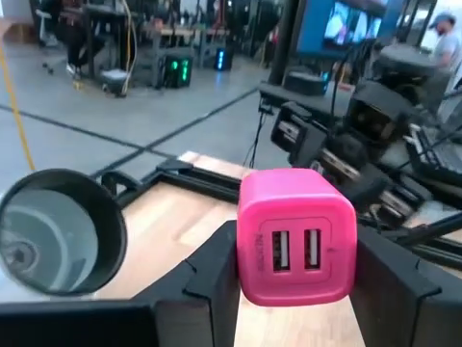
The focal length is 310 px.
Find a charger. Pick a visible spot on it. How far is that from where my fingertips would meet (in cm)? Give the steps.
Where the fingertips would meet: at (289, 231), depth: about 11.0 cm
Charger: at (294, 248), depth: about 8.5 cm
Ahead = object depth - fingertip depth = 8.5 - 11.0 = -2.5 cm
Right of the fingertips: about -0.1 cm
Down from the fingertips: about 0.0 cm
Distance = sqrt(ahead^2 + right^2 + down^2) = sqrt((-2.5)^2 + (-0.1)^2 + 0.0^2) = 2.5 cm
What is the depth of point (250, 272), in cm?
8.5
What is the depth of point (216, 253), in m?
0.079
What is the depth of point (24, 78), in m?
3.874
